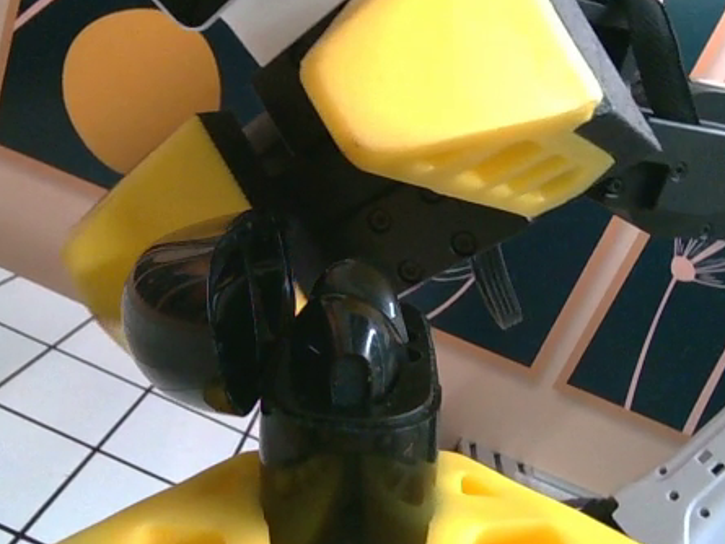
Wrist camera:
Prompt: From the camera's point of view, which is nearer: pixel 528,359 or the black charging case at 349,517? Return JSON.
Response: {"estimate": "black charging case at 349,517"}

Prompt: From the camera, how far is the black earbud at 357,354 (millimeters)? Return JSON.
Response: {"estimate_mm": 67}

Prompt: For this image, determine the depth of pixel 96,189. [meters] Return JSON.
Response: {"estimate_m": 0.706}

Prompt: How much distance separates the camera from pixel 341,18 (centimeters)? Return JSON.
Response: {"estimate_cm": 8.4}

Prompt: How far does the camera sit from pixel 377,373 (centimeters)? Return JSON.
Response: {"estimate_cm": 6.8}

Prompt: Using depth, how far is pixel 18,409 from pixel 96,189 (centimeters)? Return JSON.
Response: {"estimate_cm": 29.1}

